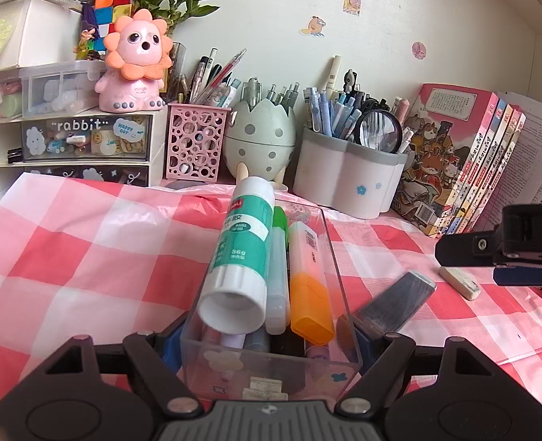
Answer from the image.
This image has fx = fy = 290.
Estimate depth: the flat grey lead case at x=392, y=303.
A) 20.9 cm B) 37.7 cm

A) 20.9 cm

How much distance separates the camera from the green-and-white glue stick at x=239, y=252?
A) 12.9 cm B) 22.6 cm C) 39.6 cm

A) 12.9 cm

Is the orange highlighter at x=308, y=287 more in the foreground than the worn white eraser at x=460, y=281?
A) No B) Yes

B) Yes

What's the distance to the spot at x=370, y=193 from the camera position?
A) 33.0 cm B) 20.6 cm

A) 33.0 cm

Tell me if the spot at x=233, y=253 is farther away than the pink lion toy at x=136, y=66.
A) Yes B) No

B) No

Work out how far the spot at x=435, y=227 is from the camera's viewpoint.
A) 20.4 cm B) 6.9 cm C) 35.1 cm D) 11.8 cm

C) 35.1 cm

